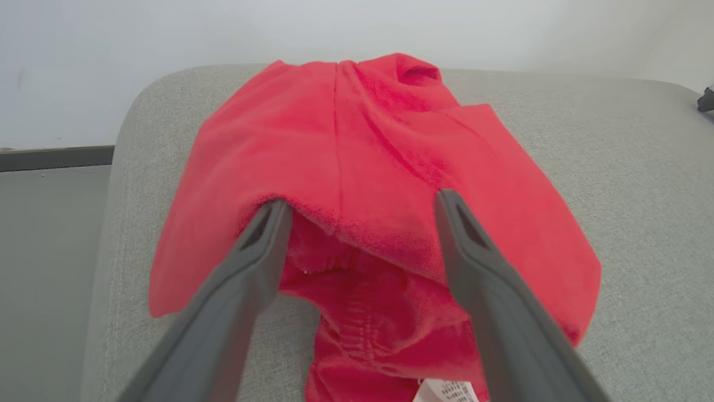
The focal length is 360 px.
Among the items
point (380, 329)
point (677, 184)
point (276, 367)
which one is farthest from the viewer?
point (677, 184)

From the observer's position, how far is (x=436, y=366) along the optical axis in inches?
5.06

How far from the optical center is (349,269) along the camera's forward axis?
144mm

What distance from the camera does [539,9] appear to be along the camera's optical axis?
0.79m

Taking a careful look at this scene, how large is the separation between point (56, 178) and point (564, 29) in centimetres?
114.7

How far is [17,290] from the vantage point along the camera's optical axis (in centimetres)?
56.2

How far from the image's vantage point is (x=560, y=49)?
88.2cm

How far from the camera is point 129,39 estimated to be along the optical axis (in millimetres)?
599

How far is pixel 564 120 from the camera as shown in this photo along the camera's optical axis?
454 mm

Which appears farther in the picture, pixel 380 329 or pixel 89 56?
pixel 89 56

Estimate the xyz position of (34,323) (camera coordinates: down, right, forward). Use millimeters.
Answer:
(193, -512, 535)

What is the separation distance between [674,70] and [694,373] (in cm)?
116.7

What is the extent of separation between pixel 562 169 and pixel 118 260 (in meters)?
0.40

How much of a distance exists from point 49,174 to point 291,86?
81.8 centimetres

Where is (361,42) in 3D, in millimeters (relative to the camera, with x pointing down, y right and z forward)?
(-311, 8, 730)

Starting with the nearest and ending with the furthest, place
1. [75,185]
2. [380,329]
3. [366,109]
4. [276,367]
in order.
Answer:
1. [380,329]
2. [366,109]
3. [276,367]
4. [75,185]

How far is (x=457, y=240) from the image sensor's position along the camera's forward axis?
0.09 meters

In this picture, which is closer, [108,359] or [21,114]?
[108,359]

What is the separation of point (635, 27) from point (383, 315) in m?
1.11

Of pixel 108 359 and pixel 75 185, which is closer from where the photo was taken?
pixel 108 359

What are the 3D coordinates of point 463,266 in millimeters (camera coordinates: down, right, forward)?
(16, 26, 89)

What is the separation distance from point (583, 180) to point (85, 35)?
0.74m

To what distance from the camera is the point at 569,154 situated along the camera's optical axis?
0.40 meters
